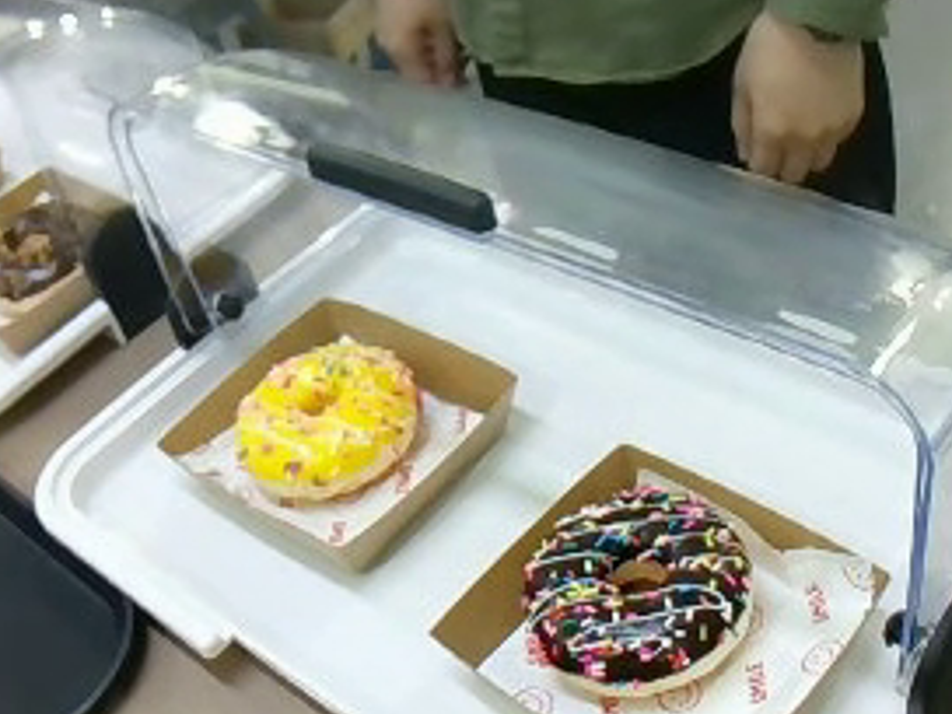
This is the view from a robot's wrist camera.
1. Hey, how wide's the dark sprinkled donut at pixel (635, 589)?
I'd put it at 9.3 centimetres.
